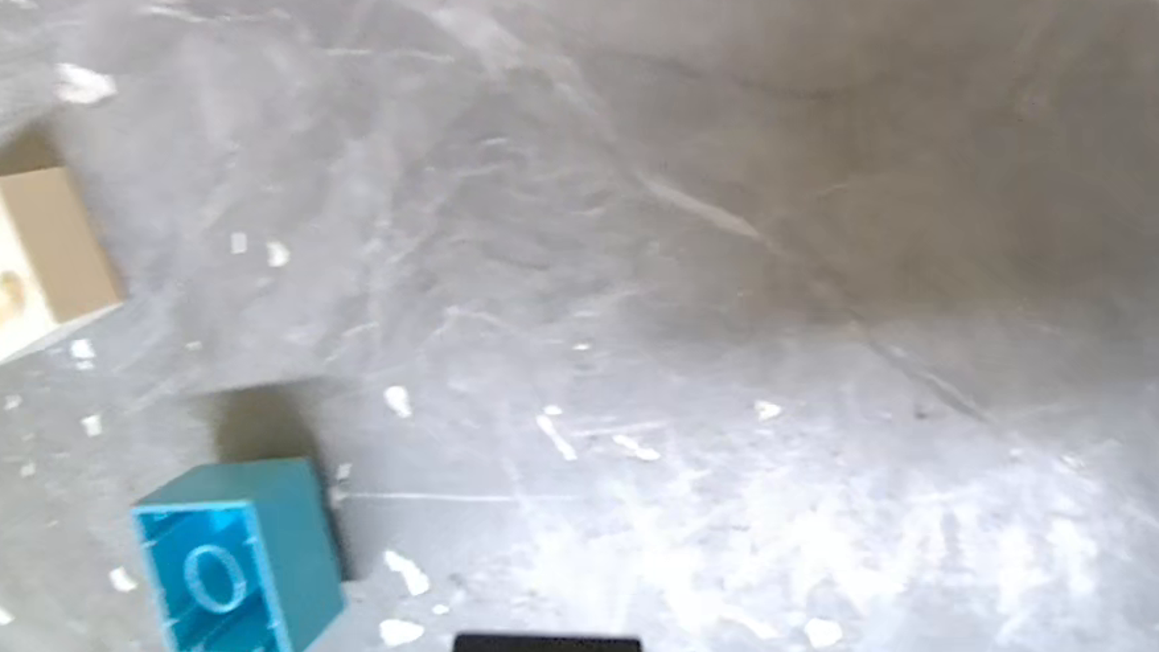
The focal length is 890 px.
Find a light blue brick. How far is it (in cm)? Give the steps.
Location: (235, 565)
Endpoints: (154, 588), (340, 542)
Size in the image = sqrt((340 - 154)^2 + (588 - 542)^2) = 192 px
True size: about 3.9 cm
Distance from the camera = focal length * true size / size in the image = 890 * 3.9 / 192 = 18.1 cm
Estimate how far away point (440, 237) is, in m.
0.169
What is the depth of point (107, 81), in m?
0.196
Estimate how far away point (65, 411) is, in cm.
22.2
